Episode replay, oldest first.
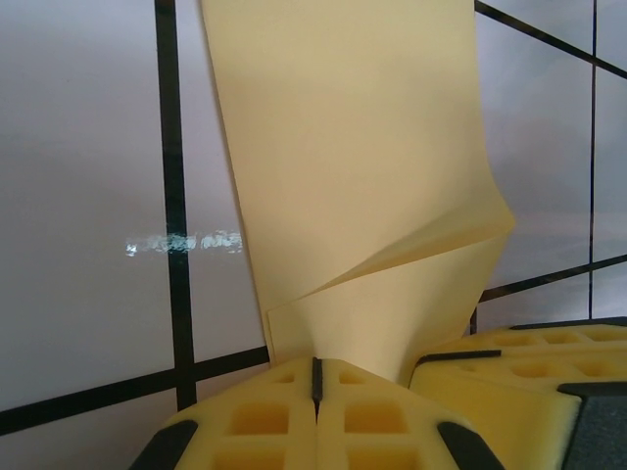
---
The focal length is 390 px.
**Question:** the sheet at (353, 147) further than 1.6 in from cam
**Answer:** Yep

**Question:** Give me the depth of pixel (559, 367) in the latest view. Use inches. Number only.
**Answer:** 3.6

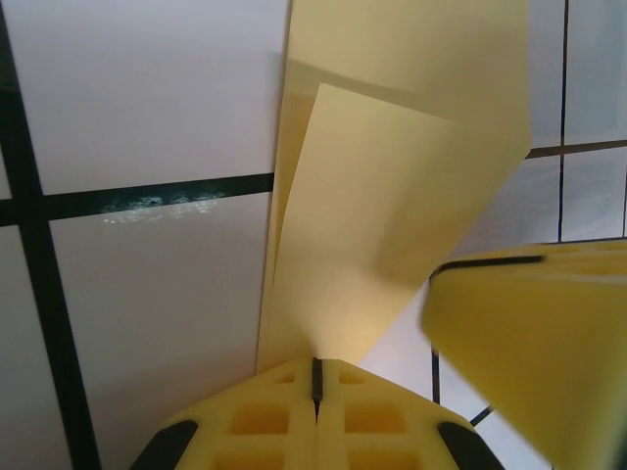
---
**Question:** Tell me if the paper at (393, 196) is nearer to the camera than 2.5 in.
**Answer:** Nope

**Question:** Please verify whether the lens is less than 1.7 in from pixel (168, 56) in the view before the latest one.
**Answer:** Nope

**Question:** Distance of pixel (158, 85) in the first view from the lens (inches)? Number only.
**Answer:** 2.9

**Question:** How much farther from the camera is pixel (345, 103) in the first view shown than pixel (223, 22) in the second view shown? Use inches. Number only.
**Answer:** 1.0

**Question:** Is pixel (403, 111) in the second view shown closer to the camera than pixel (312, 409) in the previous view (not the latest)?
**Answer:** Nope

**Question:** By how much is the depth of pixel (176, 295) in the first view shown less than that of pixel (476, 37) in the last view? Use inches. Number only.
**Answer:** 2.0

